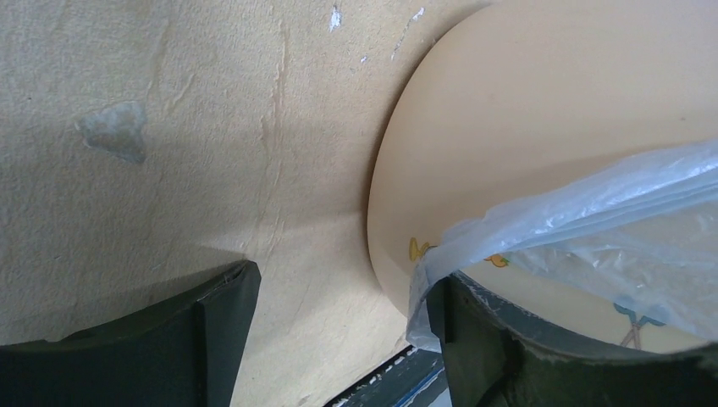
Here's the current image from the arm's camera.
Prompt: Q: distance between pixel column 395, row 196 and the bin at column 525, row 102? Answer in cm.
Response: 6.3 cm.

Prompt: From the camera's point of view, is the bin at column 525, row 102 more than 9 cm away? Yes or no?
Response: Yes.

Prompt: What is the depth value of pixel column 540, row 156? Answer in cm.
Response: 12.3 cm.

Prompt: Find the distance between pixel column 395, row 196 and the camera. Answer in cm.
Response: 16.2 cm.

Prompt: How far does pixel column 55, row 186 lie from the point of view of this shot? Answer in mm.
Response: 92 mm.

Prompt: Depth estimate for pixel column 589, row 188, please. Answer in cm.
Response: 10.3 cm.

